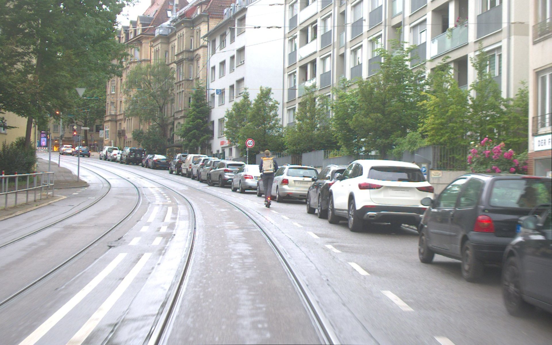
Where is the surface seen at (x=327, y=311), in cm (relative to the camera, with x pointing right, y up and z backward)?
(52, -139, -969)

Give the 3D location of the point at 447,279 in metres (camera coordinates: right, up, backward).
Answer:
(2.29, -1.45, -13.01)

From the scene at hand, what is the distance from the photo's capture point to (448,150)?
36.6 metres

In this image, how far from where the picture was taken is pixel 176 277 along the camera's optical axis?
1224 centimetres

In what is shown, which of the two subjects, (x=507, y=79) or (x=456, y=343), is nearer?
(x=456, y=343)

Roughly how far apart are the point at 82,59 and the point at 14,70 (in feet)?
36.1

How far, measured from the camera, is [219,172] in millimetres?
61862

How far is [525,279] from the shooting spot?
10044mm

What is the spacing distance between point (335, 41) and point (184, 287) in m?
58.4

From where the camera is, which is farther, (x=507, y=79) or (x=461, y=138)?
(x=507, y=79)

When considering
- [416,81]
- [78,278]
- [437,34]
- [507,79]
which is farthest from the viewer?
[437,34]

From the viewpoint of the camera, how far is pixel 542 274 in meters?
9.40

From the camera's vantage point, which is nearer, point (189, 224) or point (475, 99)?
point (189, 224)

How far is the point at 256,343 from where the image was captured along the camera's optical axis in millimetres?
8081

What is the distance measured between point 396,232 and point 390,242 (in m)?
3.03

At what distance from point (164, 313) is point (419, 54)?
42846 millimetres

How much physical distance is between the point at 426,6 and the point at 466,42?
275 inches

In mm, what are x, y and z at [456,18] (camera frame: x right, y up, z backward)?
(9328, 7648, -50506)

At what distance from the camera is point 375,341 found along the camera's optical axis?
26.9 feet

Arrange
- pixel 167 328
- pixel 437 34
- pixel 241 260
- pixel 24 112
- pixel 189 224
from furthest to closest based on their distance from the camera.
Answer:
pixel 24 112
pixel 437 34
pixel 189 224
pixel 241 260
pixel 167 328

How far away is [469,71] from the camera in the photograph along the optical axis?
1760 inches

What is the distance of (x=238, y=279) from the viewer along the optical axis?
12.2 m

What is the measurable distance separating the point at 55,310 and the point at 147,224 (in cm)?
1172
